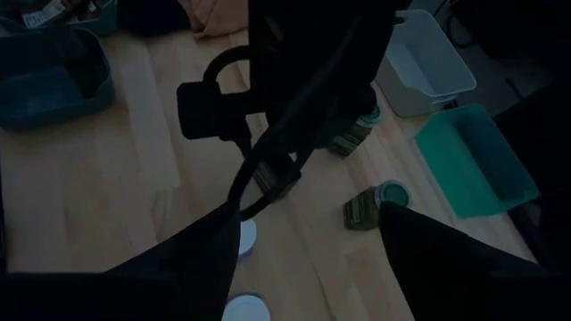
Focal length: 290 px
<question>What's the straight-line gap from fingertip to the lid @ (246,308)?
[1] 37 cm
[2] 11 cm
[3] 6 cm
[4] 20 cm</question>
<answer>4</answer>
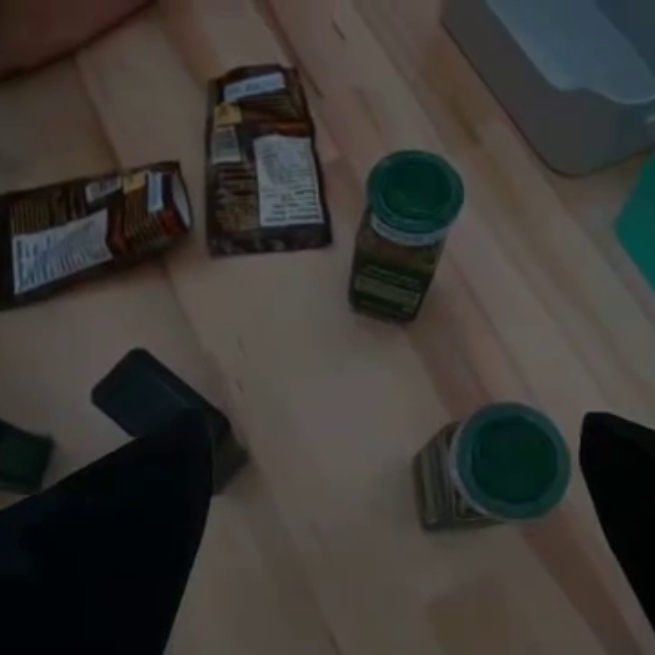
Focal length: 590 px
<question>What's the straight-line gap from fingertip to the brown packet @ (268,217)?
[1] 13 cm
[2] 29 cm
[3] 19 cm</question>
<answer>2</answer>
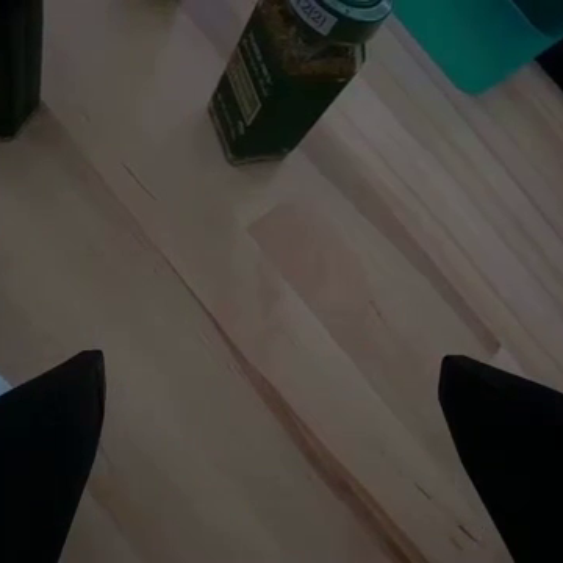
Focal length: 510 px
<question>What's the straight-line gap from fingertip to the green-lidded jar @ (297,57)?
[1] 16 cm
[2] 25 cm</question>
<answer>1</answer>
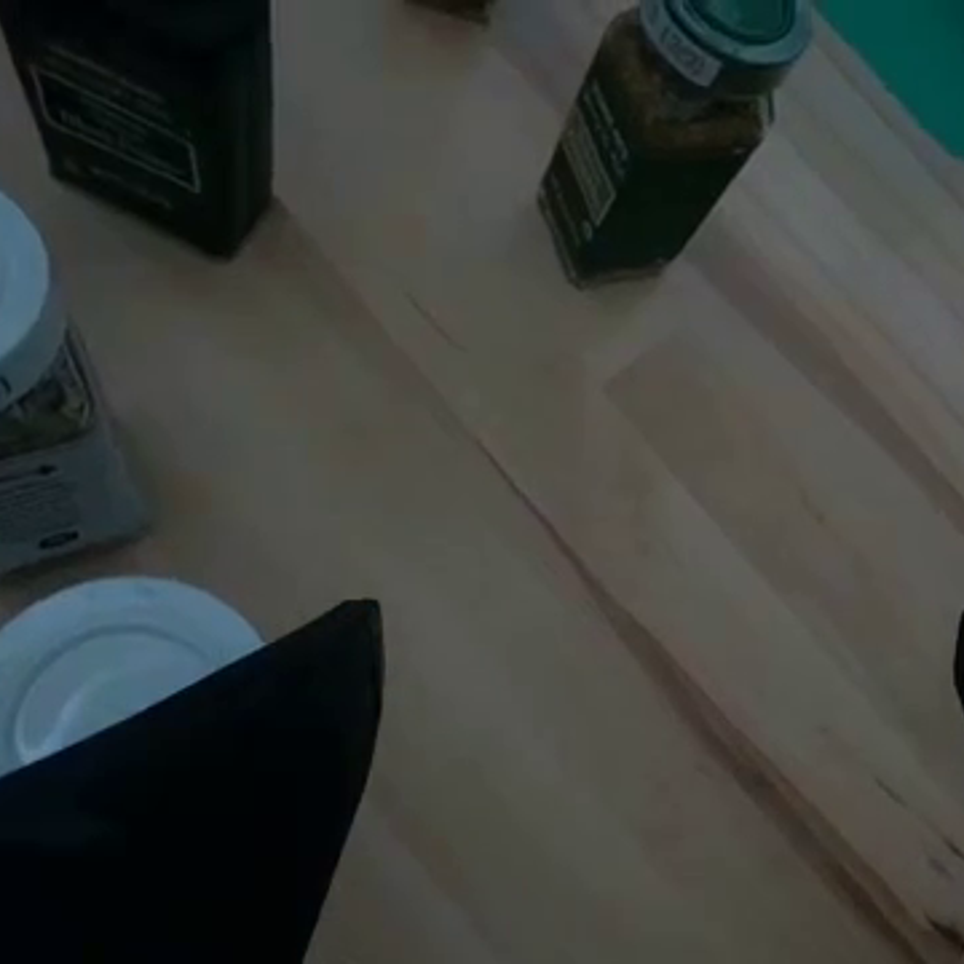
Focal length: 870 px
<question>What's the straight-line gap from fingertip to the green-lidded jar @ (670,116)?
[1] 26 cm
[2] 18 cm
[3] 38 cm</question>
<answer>2</answer>
